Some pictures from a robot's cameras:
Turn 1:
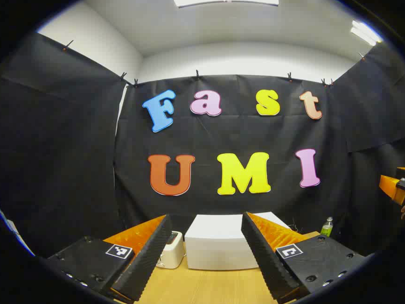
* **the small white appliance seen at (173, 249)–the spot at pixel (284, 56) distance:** 219.9 centimetres.
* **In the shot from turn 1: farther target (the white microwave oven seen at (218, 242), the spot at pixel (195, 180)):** The spot at pixel (195, 180).
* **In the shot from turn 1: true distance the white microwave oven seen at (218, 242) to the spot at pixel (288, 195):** 60.9 centimetres.
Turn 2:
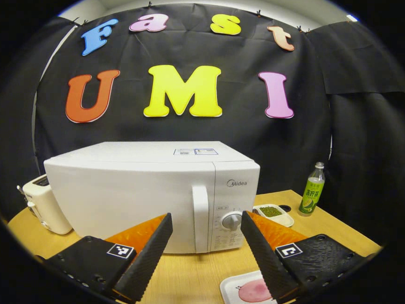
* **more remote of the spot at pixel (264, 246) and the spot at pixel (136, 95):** The spot at pixel (136, 95).
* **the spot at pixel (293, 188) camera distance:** 68.5 centimetres.
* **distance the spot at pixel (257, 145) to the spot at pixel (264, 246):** 61.0 centimetres.
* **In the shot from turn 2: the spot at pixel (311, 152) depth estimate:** 66.6 centimetres.
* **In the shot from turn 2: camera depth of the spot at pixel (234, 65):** 59.7 centimetres.
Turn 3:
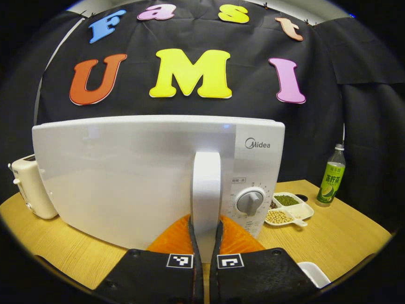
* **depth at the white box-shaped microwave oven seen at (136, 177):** 13.8 centimetres.
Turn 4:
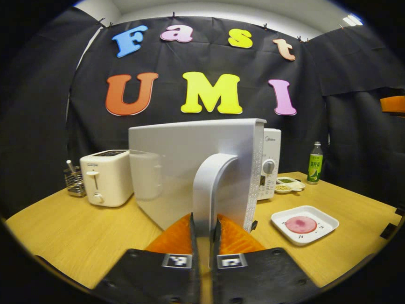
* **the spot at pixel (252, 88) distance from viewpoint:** 78.2 centimetres.
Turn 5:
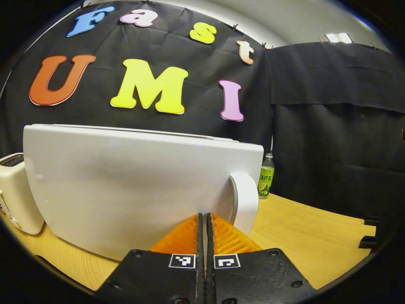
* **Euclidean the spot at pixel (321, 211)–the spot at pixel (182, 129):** 72.0 centimetres.
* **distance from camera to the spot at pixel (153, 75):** 58.7 centimetres.
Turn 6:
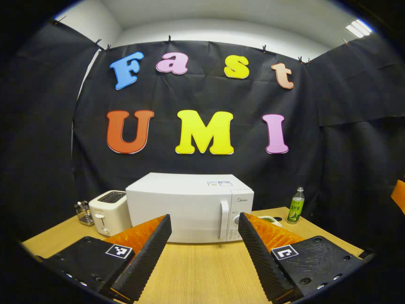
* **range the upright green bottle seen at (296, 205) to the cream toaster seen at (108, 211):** 72.2 centimetres.
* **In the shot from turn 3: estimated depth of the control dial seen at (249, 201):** 16.2 centimetres.
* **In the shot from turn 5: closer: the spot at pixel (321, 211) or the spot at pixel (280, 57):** The spot at pixel (321, 211).
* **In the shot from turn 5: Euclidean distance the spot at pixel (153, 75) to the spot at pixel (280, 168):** 102.4 centimetres.
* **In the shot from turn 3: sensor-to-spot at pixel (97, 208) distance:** 14.8 centimetres.
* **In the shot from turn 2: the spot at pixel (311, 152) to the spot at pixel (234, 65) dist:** 66.1 centimetres.
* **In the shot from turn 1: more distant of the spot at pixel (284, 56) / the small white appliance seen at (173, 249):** The spot at pixel (284, 56).
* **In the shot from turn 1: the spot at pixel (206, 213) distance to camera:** 83.5 centimetres.
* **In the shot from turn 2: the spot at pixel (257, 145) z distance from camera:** 63.9 centimetres.
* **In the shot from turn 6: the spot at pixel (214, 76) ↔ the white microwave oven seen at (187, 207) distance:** 87.6 centimetres.
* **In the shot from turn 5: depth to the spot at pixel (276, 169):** 97.1 centimetres.
